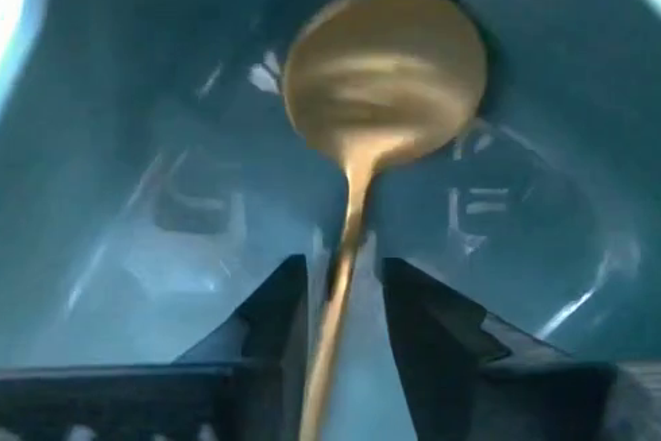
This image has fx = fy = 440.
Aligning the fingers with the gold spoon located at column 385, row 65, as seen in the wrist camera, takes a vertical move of 5 cm up.
